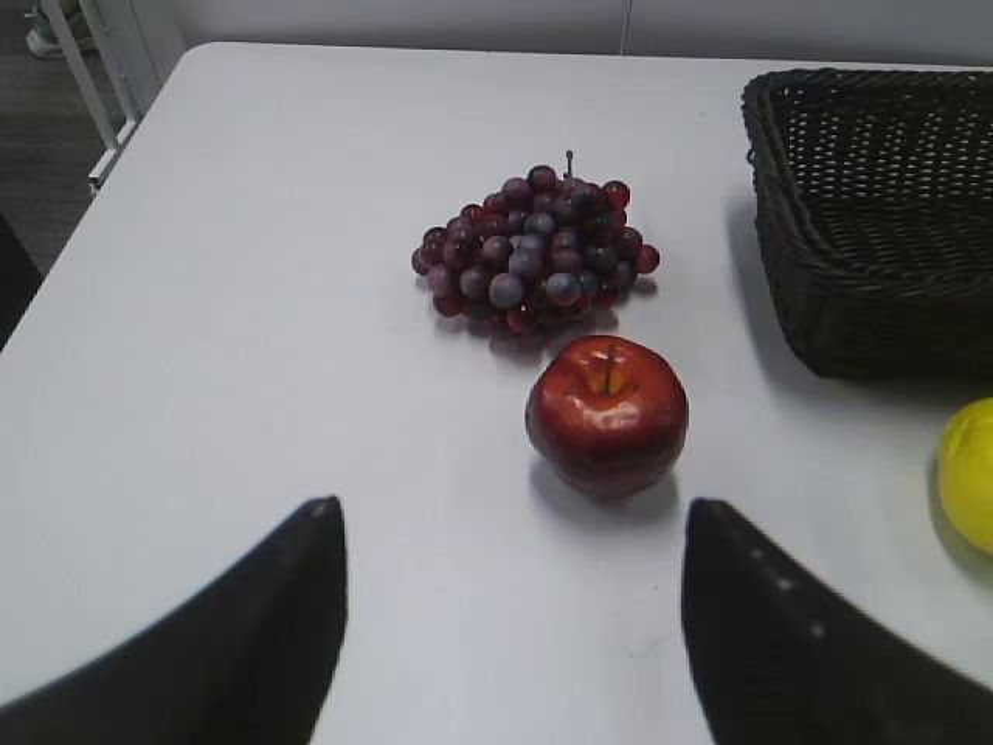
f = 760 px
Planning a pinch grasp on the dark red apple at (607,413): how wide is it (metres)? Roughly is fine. ~0.07 metres
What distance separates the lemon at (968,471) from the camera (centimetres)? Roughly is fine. ~33 centimetres
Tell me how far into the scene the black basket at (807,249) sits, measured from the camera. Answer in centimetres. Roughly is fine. ~35 centimetres
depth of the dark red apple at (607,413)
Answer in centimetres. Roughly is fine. ~32 centimetres
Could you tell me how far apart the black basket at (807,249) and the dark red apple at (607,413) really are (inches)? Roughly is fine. ~5 inches
